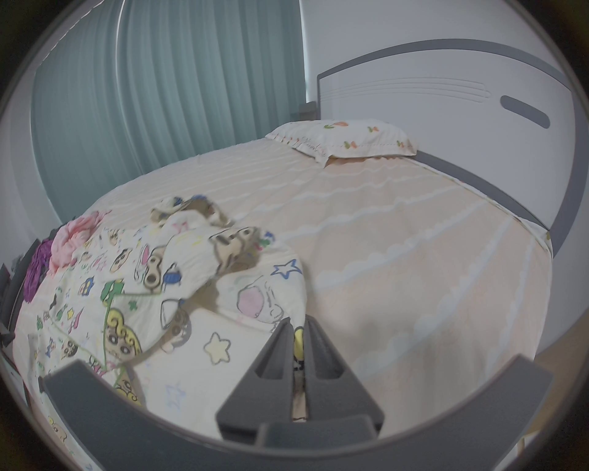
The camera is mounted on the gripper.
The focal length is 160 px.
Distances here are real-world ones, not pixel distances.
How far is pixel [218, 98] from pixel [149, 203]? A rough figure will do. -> approximately 124 centimetres
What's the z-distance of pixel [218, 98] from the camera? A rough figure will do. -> approximately 98 centimetres
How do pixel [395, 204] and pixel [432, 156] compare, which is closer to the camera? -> pixel [395, 204]
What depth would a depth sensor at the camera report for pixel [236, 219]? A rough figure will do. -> approximately 23 centimetres
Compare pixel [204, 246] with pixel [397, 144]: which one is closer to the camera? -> pixel [204, 246]
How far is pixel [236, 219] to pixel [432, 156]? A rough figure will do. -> approximately 65 centimetres
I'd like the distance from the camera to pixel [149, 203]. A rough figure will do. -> approximately 35 centimetres
